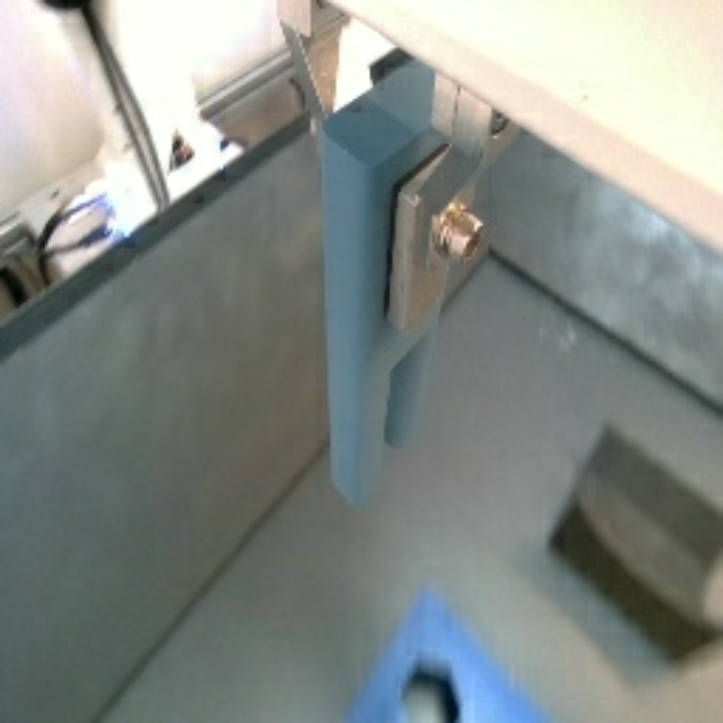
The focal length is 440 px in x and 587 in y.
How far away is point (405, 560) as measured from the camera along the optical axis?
40.6 cm

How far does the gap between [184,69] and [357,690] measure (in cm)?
51.6

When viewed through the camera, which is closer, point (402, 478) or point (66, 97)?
point (402, 478)

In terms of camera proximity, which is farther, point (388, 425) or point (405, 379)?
point (388, 425)

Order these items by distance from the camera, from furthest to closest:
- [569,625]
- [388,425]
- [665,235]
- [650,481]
[665,235] → [650,481] → [569,625] → [388,425]

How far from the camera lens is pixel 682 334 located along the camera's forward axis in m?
0.485

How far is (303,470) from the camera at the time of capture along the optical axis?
1.466 feet

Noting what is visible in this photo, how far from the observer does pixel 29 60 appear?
2.051 feet

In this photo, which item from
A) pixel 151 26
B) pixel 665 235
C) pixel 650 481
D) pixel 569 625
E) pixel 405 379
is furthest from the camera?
pixel 665 235

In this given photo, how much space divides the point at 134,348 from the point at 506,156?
0.484 metres

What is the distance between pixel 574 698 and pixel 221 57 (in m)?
0.945

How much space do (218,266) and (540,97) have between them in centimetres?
36.1

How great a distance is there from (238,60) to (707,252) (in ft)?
2.748

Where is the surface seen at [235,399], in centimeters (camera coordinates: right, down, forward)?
(-10.8, 2.4, 40.7)

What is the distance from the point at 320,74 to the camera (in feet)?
0.379

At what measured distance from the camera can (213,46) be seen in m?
0.850

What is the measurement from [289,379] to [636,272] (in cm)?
40.7

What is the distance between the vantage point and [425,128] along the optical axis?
0.119 metres

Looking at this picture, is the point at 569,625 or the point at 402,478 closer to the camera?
the point at 569,625

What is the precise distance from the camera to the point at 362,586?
0.395m

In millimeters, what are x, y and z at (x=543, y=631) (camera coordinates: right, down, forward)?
(163, 171, 375)

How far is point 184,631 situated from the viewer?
0.380 metres

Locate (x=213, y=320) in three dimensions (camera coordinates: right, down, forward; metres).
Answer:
(-0.125, -0.029, 0.395)
